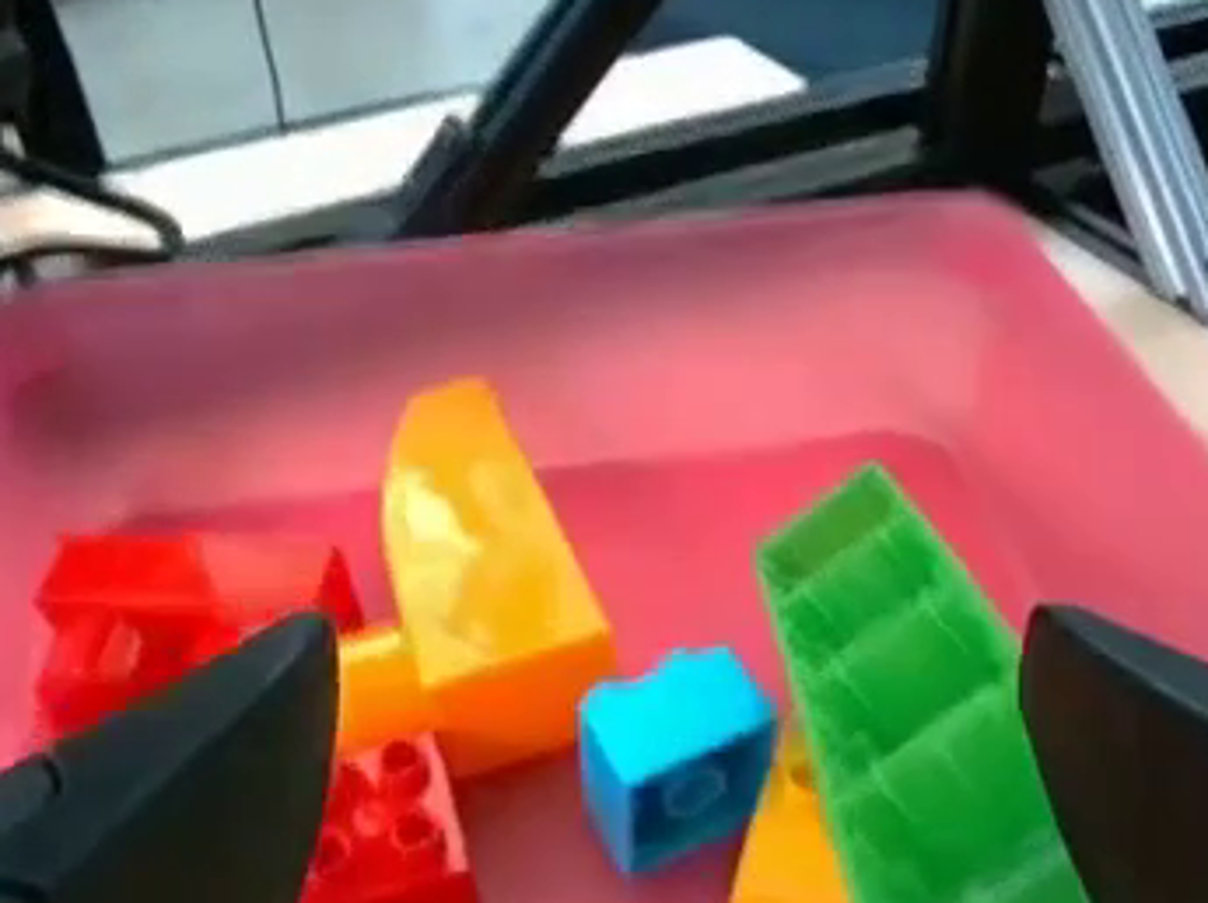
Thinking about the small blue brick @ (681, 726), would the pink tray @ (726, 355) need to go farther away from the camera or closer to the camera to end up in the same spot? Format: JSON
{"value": "closer"}
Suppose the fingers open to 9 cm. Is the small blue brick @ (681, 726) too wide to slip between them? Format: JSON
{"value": false}
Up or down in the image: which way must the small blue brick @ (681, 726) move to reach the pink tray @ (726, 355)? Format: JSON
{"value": "up"}
